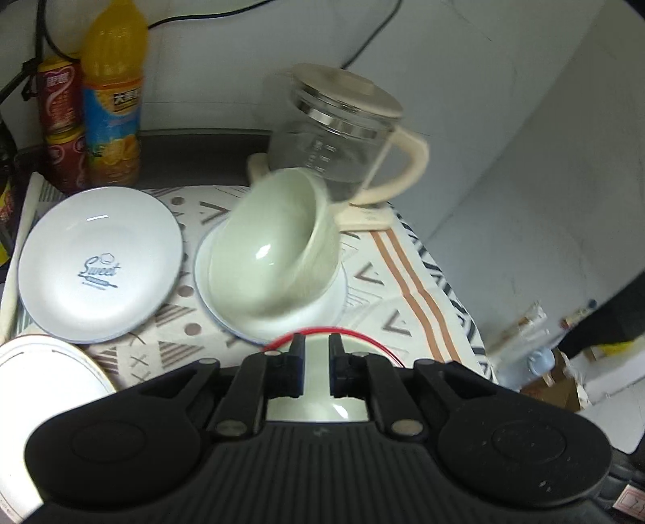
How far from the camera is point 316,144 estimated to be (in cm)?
32.6

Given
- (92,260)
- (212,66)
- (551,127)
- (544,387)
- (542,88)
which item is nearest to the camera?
(92,260)

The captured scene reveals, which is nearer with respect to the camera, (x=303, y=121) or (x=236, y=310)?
(x=236, y=310)

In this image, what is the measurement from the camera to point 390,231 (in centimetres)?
49.5

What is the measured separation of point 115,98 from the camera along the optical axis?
236 mm

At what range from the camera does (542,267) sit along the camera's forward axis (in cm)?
75.3

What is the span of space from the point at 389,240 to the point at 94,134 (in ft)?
1.50

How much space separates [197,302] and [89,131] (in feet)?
0.83

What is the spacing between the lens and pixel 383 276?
1.408 feet

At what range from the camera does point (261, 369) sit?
9.3 centimetres

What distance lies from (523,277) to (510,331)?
25.9cm

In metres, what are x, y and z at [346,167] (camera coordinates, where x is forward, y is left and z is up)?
(0.355, -0.033, 0.124)

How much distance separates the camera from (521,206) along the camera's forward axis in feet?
2.59

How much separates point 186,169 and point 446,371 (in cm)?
43.0

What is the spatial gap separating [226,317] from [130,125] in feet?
0.86

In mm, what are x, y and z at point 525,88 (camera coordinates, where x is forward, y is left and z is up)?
(568, -564, 495)

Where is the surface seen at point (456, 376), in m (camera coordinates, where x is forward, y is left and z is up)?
(0.087, -0.045, -0.035)

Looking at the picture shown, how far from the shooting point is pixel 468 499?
3.7 cm

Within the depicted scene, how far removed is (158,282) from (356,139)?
10.65 inches

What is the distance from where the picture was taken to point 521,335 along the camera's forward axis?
629mm

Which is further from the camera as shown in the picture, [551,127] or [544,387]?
[544,387]

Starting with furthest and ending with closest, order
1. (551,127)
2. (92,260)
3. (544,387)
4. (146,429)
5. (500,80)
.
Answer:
(544,387), (551,127), (500,80), (92,260), (146,429)

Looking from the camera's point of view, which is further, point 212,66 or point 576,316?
point 576,316
